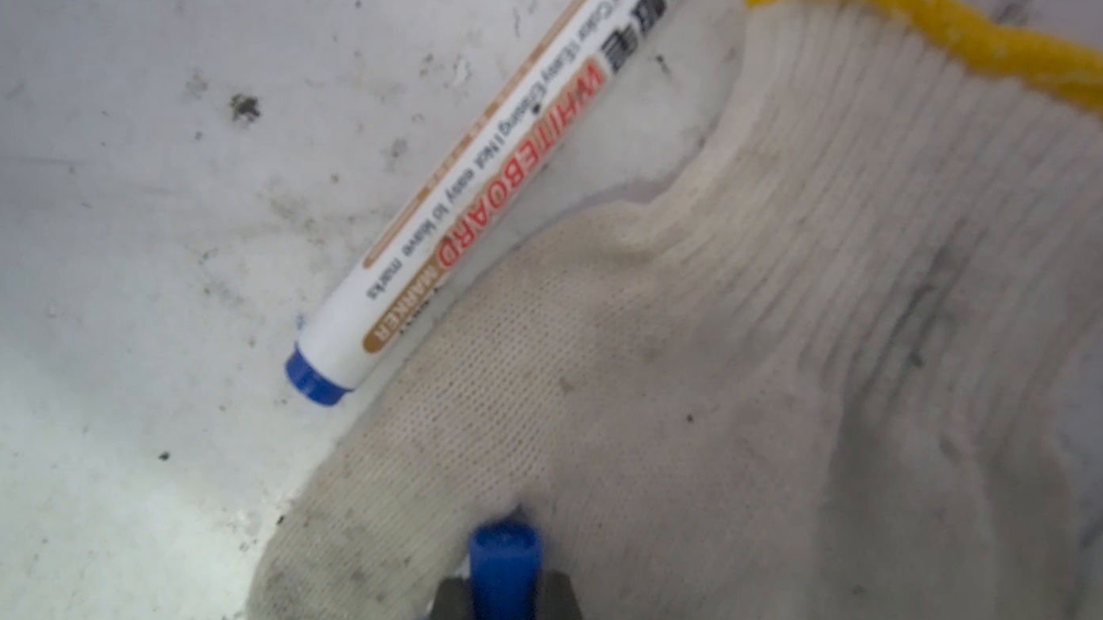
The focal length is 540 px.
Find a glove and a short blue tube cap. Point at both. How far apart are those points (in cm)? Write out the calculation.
Glove: pixel (743, 378), depth ≈ 9.2 cm
Short blue tube cap: pixel (504, 543), depth ≈ 9.0 cm
Offset in the image plane ≈ 4.8 cm
Depth offset = 9.2 - 9.0 = 0.2 cm
Distance = sqrt(offset in the image plane^2 + depth offset^2) = sqrt(4.8^2 + 0.2^2) = 4.8 cm
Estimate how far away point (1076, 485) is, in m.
0.096
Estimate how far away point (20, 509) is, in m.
0.113
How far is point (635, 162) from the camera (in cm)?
9.6
